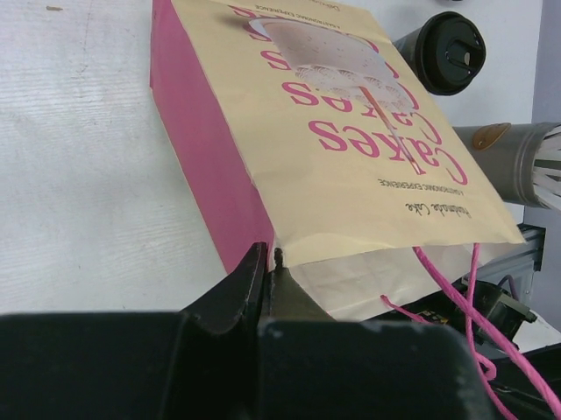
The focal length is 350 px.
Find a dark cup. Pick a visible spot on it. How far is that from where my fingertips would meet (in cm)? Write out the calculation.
Where the fingertips would meet: pixel (267, 253), depth ≈ 14.9 cm
Dark cup: pixel (444, 52), depth ≈ 36.8 cm
Forward = object depth − fingertip depth = 36.8 − 14.9 = 21.9 cm
Right of the fingertips ≈ 18.4 cm
Down from the fingertips ≈ -19.1 cm
Total distance = √(forward² + right² + down²) = √(21.9² + 18.4² + (-19.1)²) = 34.4 cm
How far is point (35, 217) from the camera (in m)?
0.33
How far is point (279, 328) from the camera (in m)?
0.03
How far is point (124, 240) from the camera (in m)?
0.37
